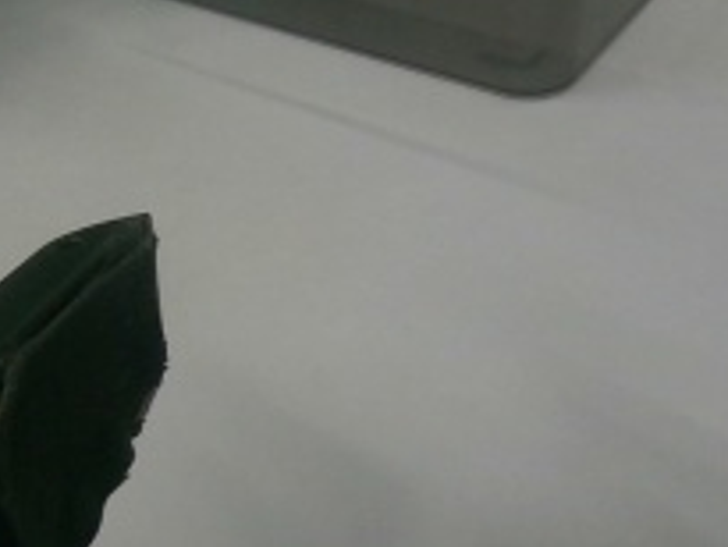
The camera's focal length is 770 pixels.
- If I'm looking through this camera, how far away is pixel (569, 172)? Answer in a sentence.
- The picture puts pixel (569, 172) at a depth of 24.7 centimeters.
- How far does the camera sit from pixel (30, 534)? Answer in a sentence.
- From the lens, pixel (30, 534) is about 6.8 centimeters away.
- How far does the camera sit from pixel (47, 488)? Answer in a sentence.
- By my estimate, pixel (47, 488) is 7.0 centimeters from the camera.
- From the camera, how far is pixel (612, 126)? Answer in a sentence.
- Along the camera's viewing axis, pixel (612, 126) is 26.1 centimeters out.
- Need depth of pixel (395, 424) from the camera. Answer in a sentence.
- Pixel (395, 424) has a depth from the camera of 18.9 centimeters.
